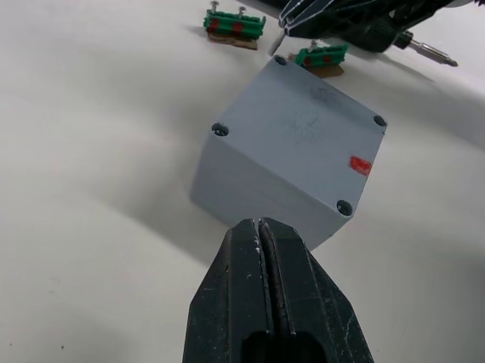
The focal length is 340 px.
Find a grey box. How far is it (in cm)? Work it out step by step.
Location: (289, 152)
Edge pixels: (219, 118), (357, 203)
Span in the image = sqrt((357 - 219)^2 + (203 - 118)^2) = 162 px
True span: about 6.9 cm
Distance = focal length * true span / span in the image = 340 * 6.9 / 162 = 14.5 cm
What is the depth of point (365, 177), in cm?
15.2
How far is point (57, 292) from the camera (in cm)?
14.1
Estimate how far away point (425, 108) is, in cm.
29.4
